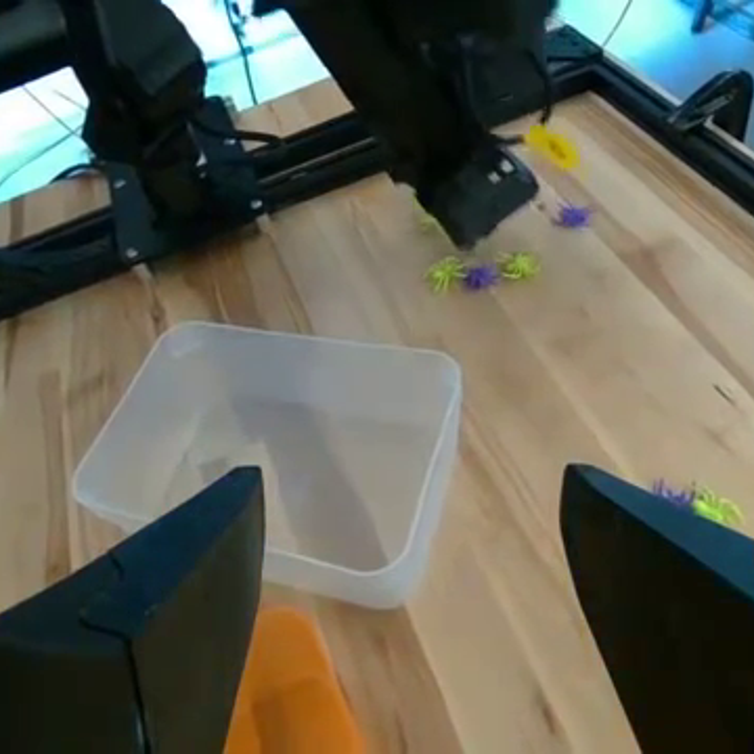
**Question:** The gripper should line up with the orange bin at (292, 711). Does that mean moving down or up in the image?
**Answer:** down

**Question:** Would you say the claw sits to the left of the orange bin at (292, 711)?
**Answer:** no

